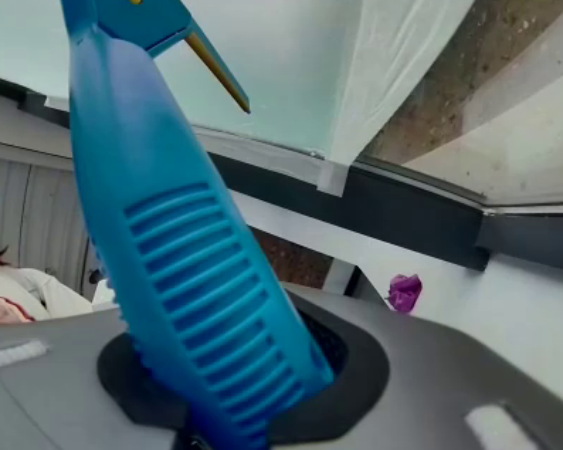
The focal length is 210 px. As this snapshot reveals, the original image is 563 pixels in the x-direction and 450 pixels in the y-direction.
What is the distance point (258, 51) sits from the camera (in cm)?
13.4

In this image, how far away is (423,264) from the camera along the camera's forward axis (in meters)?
0.624

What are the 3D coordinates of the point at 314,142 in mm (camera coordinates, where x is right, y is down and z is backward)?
(56, -132, -333)

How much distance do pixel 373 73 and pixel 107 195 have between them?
0.155 meters

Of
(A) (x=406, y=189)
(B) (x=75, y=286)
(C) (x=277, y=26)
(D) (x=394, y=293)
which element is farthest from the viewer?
(B) (x=75, y=286)

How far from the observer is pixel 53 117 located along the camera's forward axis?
542 mm

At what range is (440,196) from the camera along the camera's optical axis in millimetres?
383

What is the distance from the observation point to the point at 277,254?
2.534 m

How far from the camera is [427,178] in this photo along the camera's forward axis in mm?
384

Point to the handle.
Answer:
[182, 261]

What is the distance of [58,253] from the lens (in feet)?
4.995

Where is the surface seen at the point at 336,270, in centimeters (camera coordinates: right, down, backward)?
(61.5, 51.2, -244.2)

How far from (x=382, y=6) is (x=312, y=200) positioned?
14.26 inches

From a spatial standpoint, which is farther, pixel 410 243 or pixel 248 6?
pixel 410 243

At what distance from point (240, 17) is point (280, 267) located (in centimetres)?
255.3

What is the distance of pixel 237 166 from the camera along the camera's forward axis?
43.3 cm

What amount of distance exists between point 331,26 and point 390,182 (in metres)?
0.348

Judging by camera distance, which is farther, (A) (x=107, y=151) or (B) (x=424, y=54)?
(B) (x=424, y=54)
